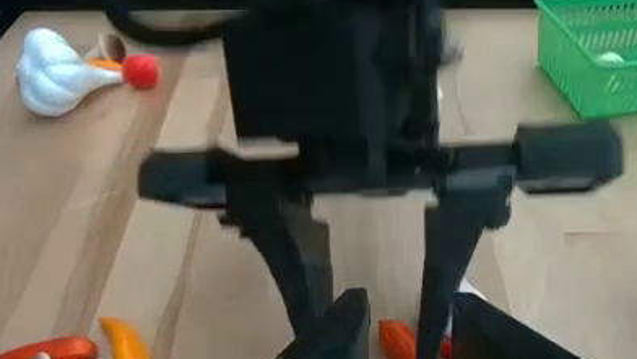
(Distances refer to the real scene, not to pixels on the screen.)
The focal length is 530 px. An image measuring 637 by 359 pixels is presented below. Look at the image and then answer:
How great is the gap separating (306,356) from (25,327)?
0.921ft

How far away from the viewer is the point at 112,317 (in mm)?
289

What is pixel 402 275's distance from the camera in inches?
12.15

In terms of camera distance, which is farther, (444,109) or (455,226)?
(444,109)

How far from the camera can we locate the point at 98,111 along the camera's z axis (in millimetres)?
442

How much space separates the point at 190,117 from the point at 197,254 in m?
0.142

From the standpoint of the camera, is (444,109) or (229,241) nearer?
(229,241)

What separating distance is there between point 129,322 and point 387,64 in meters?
0.222

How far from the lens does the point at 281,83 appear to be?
0.493 feet

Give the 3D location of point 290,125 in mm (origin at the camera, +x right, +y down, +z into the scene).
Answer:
(-8, -15, 153)

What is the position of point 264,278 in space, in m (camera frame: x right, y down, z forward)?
(-0.032, 0.059, 0.312)

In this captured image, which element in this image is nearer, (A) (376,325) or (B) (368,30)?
(B) (368,30)

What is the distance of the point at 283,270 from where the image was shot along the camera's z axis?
0.208 metres

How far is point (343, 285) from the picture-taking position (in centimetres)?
30.6

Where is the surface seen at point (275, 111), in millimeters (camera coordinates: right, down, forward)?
(-12, -19, 153)

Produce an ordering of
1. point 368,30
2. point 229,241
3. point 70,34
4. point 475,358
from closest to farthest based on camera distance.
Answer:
point 475,358 < point 368,30 < point 229,241 < point 70,34

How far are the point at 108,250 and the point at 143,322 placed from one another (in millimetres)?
63

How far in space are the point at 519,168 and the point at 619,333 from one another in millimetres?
161

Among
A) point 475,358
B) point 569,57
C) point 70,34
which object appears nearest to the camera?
point 475,358

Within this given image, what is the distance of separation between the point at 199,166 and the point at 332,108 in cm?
8.1

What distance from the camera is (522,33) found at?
51.1cm

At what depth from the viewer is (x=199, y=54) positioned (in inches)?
19.83

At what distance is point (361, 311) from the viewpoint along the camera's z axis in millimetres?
92
